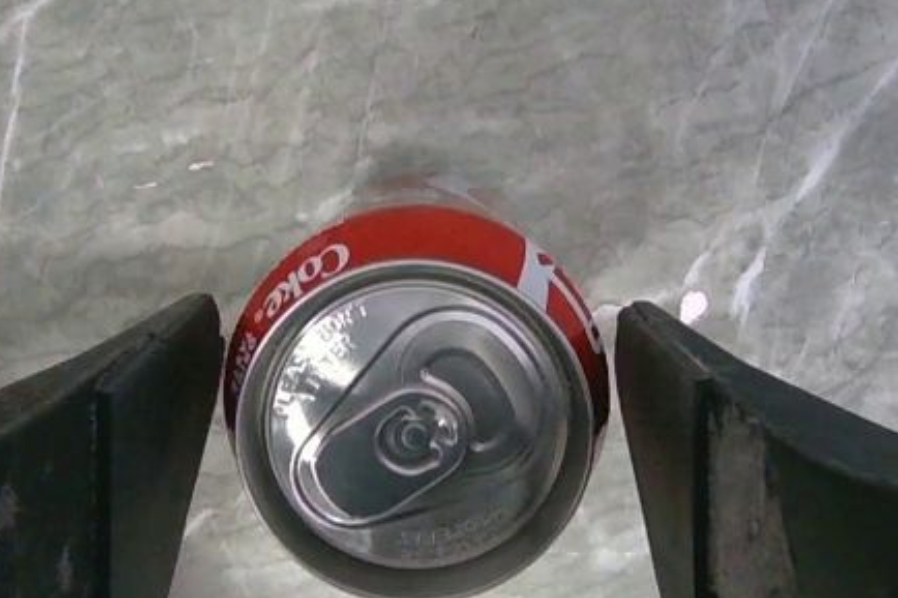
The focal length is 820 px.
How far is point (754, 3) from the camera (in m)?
0.228
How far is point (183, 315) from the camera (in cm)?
13.0
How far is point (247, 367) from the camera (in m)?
0.124
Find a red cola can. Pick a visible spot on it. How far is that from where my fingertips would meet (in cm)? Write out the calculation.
Where the fingertips would meet: pixel (433, 307), depth ≈ 14.9 cm
Red cola can: pixel (418, 371), depth ≈ 12.0 cm
Forward = object depth − fingertip depth = 12.0 − 14.9 = -2.9 cm
Right of the fingertips ≈ -0.1 cm
Down from the fingertips ≈ 0.6 cm
Straight-line distance = √(forward² + right² + down²) = √((-2.9)² + (-0.1)² + 0.6²) = 3.0 cm
